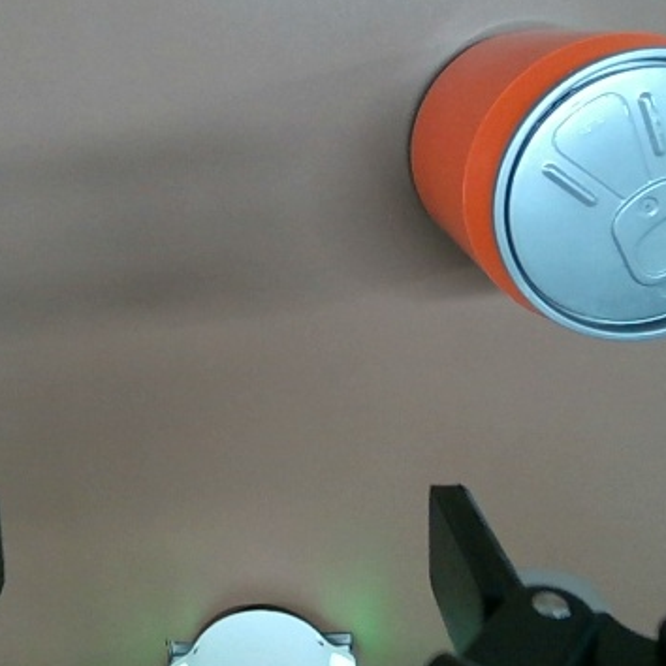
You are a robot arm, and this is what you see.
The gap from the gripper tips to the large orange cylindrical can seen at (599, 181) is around 12.4 in.
